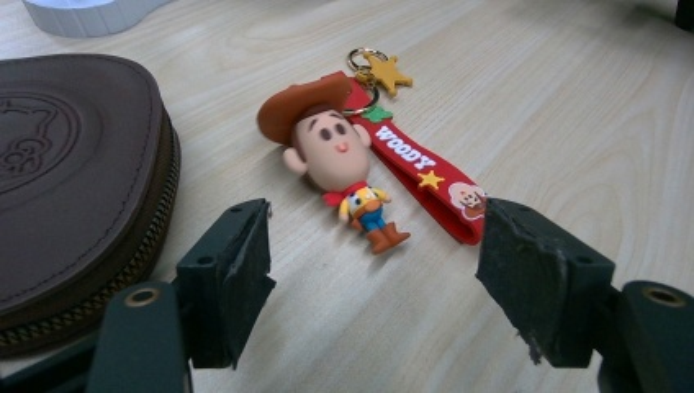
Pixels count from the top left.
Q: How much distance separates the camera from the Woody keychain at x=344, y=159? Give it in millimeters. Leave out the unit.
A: 126
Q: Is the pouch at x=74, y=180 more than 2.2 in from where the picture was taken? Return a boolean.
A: true
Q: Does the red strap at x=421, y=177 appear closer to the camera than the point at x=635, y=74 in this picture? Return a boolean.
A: true
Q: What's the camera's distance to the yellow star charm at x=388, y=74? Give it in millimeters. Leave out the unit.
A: 184
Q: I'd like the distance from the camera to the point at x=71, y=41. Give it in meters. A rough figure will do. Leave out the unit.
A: 0.18
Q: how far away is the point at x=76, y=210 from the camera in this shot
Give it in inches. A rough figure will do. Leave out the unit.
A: 4
